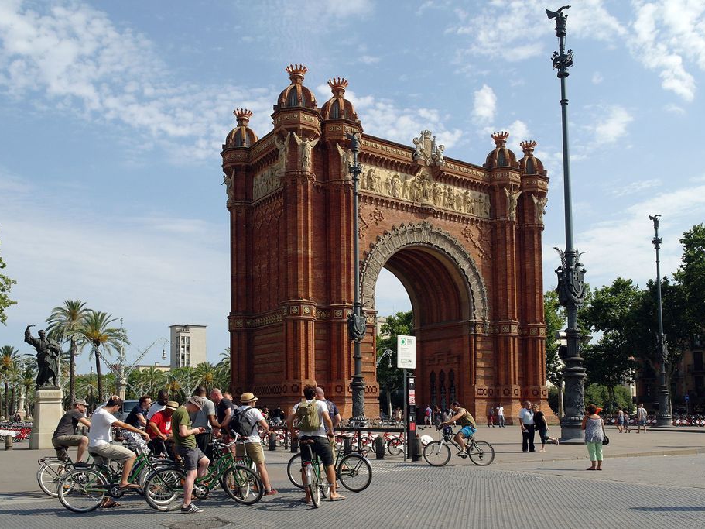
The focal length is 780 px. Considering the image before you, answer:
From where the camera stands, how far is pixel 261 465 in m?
12.9

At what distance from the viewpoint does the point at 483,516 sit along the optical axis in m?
11.2

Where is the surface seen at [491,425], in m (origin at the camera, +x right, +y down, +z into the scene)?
(7.99, 9.23, 44.57)

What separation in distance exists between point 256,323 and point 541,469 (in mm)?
26633

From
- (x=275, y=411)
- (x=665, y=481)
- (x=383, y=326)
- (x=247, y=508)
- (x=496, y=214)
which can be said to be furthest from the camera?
(x=383, y=326)

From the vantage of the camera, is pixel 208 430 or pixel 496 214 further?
pixel 496 214

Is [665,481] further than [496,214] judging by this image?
No

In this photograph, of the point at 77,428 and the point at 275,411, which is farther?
the point at 275,411

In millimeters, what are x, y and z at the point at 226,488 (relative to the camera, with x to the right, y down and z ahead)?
(-2078, 3685, 12818)

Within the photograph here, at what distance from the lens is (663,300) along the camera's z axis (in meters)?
60.2

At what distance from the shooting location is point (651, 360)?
6494 centimetres

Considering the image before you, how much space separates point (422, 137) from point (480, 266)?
8561 millimetres

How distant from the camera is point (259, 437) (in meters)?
13.3

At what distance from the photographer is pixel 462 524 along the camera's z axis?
34.5 feet

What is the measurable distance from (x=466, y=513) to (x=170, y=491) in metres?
4.62

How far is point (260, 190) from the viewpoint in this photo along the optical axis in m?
43.3

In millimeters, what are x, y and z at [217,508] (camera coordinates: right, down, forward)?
(-2129, 3854, 12302)

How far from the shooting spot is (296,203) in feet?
128

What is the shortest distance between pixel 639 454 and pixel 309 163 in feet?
74.1

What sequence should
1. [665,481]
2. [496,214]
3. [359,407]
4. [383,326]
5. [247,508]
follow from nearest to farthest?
1. [247,508]
2. [665,481]
3. [359,407]
4. [496,214]
5. [383,326]

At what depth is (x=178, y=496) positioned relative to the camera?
12796 millimetres

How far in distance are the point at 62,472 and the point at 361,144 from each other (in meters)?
30.7

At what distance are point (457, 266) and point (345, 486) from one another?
32.9m
